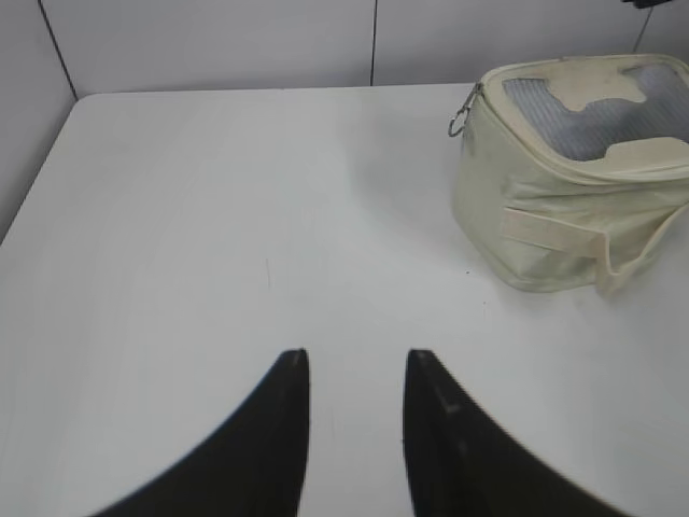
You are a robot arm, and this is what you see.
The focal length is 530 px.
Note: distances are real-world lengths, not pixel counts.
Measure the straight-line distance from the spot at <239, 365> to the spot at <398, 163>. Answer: 30.0 cm
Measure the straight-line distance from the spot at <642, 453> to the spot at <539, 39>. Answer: 57.4 cm
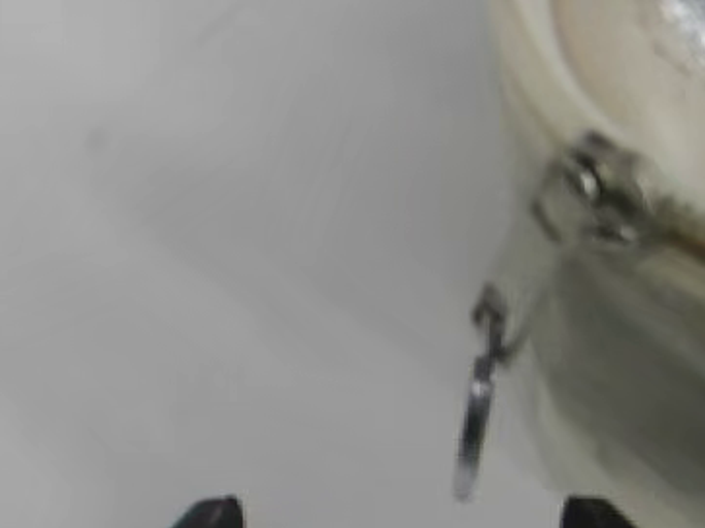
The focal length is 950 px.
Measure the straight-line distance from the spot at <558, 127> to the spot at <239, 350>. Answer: 17.6 cm
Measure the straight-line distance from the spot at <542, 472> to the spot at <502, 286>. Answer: 5.2 cm
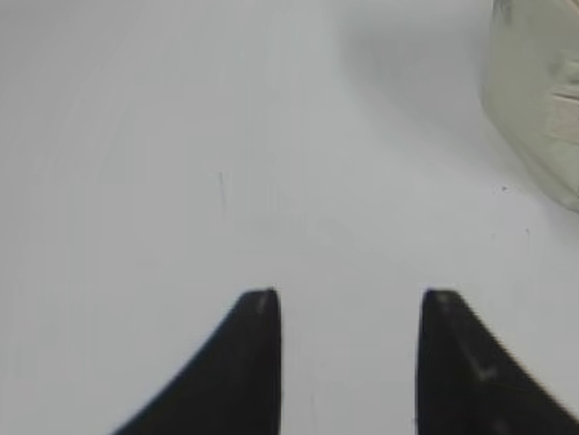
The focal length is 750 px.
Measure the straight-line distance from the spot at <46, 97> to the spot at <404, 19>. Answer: 28.6 cm
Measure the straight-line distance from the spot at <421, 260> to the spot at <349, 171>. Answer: 8.3 cm
